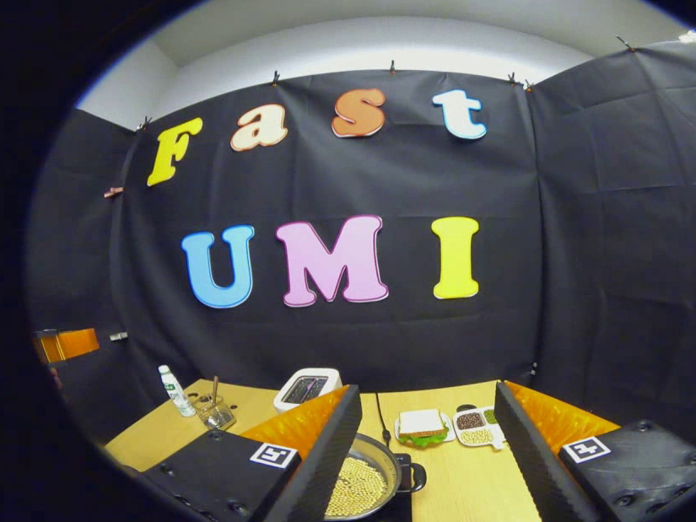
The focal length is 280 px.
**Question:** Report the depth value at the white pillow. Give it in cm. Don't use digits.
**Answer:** Not in frame

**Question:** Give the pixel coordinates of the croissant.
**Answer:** Croissant not found

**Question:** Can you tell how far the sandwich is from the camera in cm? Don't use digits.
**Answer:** Forty-eight centimetres

